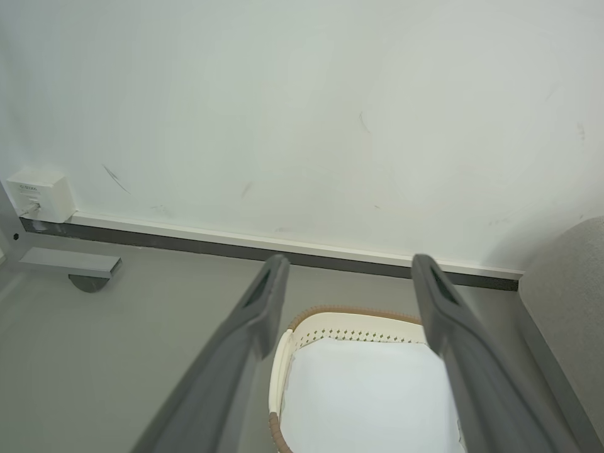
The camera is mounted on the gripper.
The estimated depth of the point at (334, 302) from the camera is 69.7cm.
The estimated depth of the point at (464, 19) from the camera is 46.0cm.
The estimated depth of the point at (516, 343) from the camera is 63.8cm.
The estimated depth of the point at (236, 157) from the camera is 63.7cm.
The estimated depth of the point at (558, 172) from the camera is 58.3cm.
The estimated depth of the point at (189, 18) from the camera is 50.8cm.
